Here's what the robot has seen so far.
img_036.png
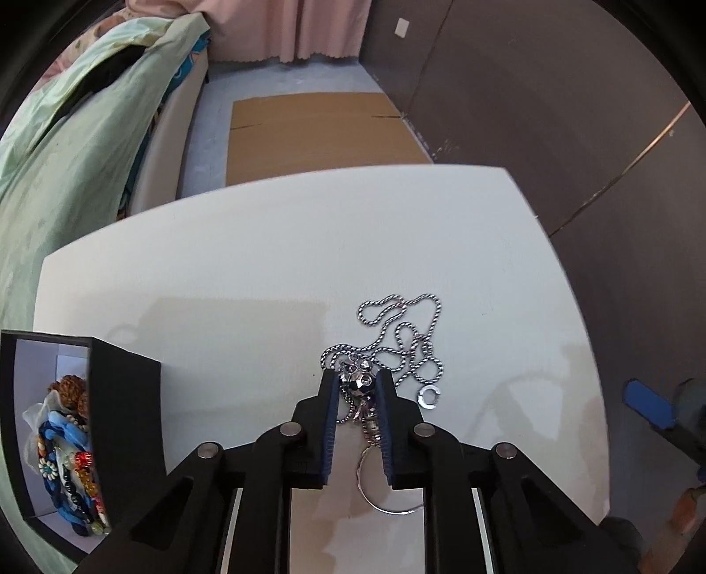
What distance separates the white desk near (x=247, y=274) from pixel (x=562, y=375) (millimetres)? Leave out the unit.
225

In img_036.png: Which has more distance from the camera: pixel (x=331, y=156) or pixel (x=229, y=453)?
pixel (x=331, y=156)

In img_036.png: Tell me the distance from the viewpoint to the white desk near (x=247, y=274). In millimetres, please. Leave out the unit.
144

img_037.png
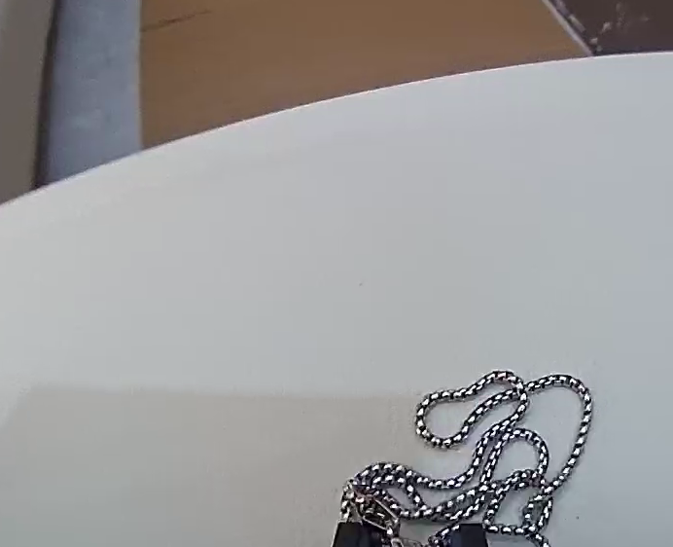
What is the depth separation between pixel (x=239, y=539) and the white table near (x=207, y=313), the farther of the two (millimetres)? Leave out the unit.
29

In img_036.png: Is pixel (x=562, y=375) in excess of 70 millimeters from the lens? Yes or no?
yes

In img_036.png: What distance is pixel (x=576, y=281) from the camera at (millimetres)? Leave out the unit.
447

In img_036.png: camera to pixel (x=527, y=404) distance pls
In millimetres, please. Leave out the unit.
144

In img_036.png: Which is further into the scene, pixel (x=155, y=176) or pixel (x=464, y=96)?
pixel (x=464, y=96)

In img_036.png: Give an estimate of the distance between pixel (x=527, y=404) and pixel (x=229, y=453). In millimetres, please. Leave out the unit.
171

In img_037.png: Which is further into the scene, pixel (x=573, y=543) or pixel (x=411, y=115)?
pixel (x=411, y=115)

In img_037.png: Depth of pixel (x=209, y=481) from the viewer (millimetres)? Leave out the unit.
131

